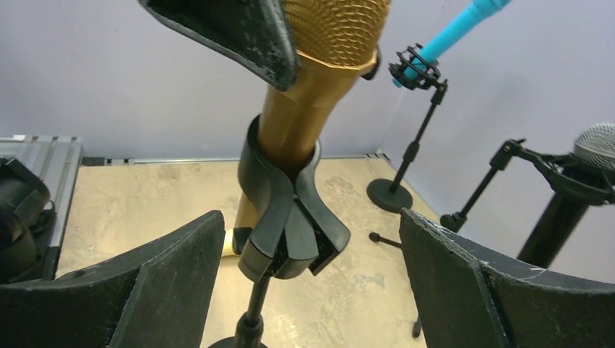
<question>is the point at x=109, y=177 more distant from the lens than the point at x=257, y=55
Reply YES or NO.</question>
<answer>YES.</answer>
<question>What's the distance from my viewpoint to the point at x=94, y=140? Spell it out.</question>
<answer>Sixty-two centimetres.</answer>
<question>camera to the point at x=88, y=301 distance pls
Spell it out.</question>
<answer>Seven centimetres.</answer>
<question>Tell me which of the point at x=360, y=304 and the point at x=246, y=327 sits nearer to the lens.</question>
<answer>The point at x=246, y=327.</answer>
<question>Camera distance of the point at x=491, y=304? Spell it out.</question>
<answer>Seven centimetres.</answer>
